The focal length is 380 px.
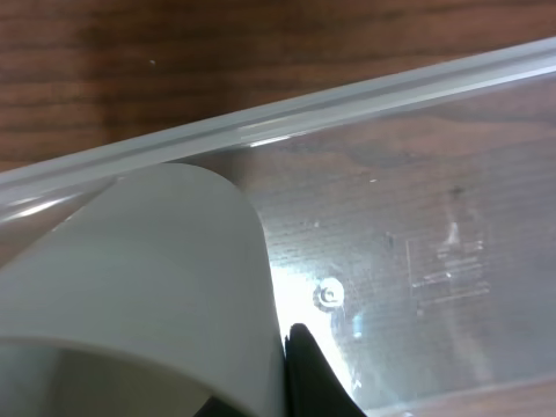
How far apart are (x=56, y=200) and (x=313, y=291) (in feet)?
0.408

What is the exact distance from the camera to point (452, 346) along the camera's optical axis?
19.7 centimetres

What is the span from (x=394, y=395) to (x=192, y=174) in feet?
0.518

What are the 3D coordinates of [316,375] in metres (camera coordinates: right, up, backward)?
(0.007, -0.029, -0.066)

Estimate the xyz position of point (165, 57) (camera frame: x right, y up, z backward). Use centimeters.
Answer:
(-4.6, 6.1, -15.2)

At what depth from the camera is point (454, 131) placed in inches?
6.56

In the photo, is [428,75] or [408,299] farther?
[408,299]

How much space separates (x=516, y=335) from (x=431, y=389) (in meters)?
0.053

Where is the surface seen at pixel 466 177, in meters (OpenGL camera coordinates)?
(0.086, 0.014, -0.173)

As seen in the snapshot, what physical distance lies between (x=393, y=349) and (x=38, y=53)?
8.32 inches

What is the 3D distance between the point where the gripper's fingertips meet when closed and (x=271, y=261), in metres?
0.081

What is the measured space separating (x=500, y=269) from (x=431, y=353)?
0.056 m

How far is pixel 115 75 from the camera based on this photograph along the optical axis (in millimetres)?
152

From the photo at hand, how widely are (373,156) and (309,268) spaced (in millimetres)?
59

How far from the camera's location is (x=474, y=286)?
0.188 meters

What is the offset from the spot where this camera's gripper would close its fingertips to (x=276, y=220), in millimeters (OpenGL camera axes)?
(2, 28, -77)

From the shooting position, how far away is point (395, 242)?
0.179m

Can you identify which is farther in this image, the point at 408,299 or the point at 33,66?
the point at 408,299

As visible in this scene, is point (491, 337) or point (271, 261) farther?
point (491, 337)

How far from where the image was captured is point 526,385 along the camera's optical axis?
0.207m

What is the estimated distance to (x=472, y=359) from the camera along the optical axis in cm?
20.0

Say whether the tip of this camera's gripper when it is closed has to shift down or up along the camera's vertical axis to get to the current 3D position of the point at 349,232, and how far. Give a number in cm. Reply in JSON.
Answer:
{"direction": "up", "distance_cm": 2.3}

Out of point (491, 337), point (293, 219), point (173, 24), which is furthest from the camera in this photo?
point (491, 337)

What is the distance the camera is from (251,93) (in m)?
0.157

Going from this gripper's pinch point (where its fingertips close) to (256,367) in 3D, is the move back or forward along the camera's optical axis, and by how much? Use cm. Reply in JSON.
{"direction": "back", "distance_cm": 2.5}

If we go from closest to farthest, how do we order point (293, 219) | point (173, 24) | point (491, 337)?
1. point (173, 24)
2. point (293, 219)
3. point (491, 337)

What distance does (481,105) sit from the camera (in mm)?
164
